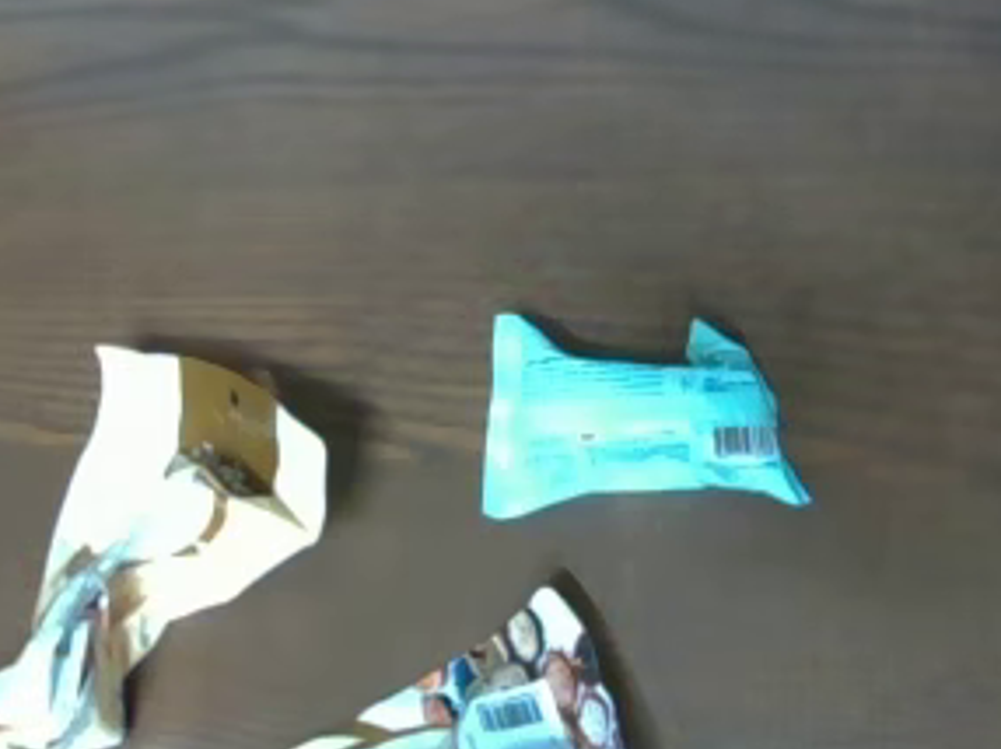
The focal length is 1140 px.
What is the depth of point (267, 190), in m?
0.590
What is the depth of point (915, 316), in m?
0.460
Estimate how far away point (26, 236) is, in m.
0.632
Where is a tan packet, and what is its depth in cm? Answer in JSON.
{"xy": [194, 491], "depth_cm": 47.6}
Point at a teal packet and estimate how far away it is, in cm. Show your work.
Position in the image: (607, 425)
Opposite edges: (491, 416), (775, 416)
Apparent size = 775 - 491 = 284 px
Real size ≈ 11.0 cm
Depth = focal length · real size / apparent size = 1140 · 11.0 / 284 = 44.2 cm
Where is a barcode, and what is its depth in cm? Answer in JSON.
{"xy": [740, 442], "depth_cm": 42.7}
